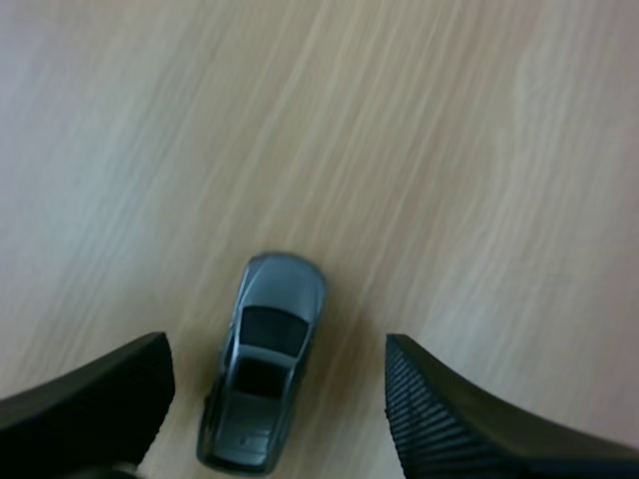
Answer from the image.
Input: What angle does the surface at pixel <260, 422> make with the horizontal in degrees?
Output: About 4°.
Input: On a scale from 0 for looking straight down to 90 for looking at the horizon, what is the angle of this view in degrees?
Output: About 5°.
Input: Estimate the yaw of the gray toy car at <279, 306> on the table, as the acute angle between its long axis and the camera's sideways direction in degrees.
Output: About 75°.
